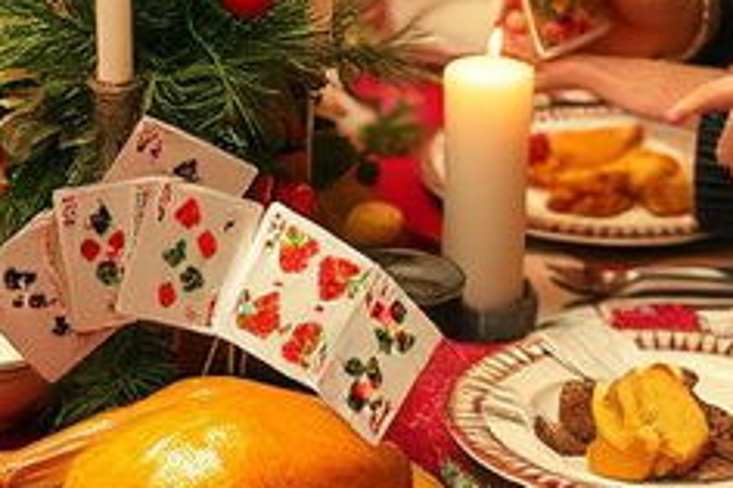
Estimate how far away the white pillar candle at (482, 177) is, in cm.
227.3
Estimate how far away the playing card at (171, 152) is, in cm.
188.0
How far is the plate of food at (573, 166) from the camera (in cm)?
250.6
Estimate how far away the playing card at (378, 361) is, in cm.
185.2
